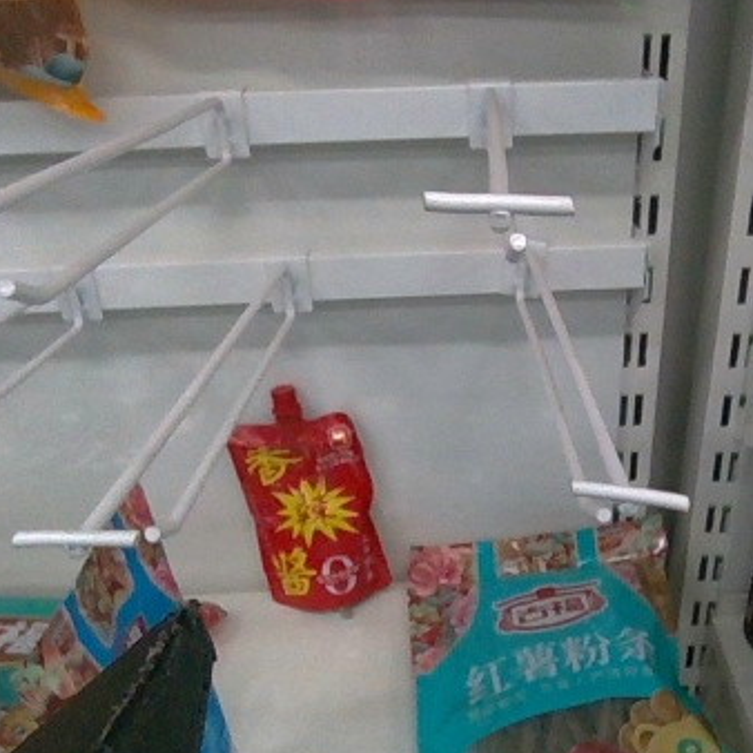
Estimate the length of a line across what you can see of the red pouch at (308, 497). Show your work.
Real size ≈ 9.0 cm
Edge pixels: (252, 514), (370, 479)
Apparent size = √((370 − 252)² + (514 − 479)²) = 123 px
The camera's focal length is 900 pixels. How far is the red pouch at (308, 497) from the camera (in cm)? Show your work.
Distance from the camera = focal length × real size / apparent size = 900 × 9.0 / 123 = 65.9 cm
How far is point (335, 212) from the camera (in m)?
0.559
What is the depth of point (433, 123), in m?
0.519
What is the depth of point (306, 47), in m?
0.509
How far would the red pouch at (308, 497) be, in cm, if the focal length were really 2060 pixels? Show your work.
Distance from the camera = focal length × real size / apparent size = 2060 × 9.0 / 123 = 150.7 cm
